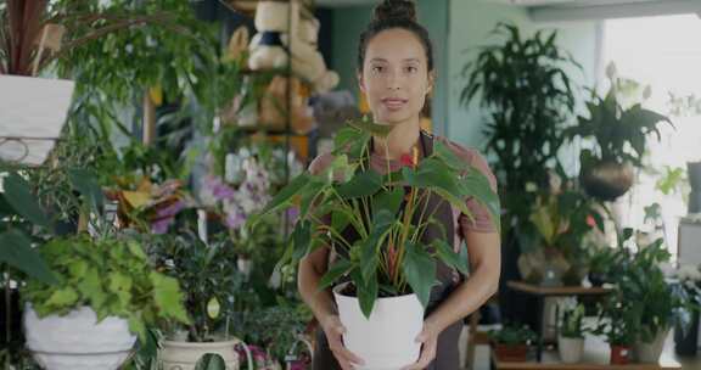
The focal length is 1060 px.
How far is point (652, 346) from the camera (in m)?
6.352
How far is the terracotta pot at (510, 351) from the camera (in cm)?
652.3
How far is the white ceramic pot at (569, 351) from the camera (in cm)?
635.9
